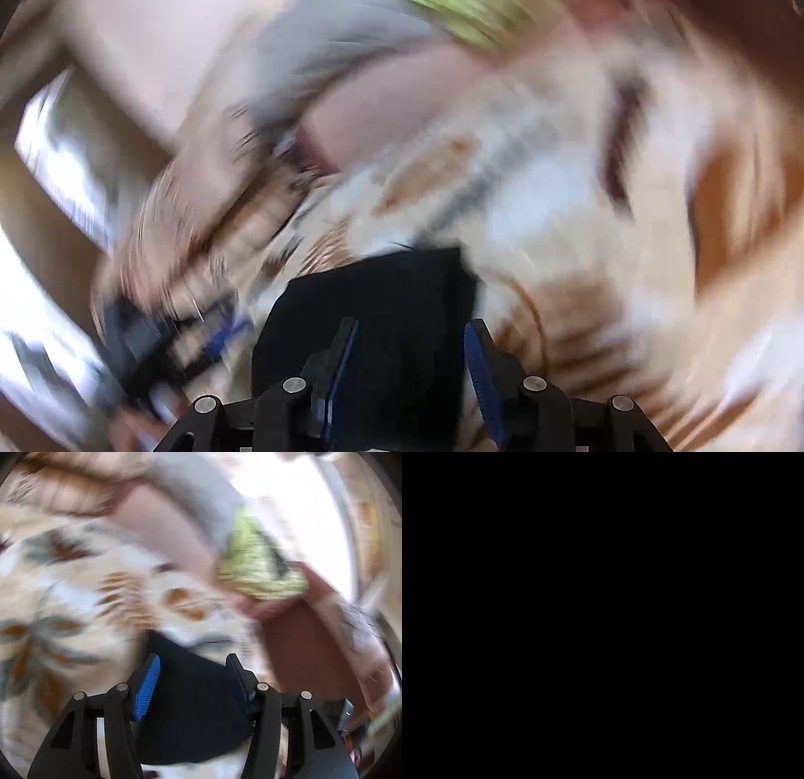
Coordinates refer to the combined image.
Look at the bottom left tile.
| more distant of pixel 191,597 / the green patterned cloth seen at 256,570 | The green patterned cloth seen at 256,570. |
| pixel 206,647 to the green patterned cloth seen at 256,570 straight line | 0.377 metres. |
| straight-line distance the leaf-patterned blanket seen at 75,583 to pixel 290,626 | 0.868 metres. |
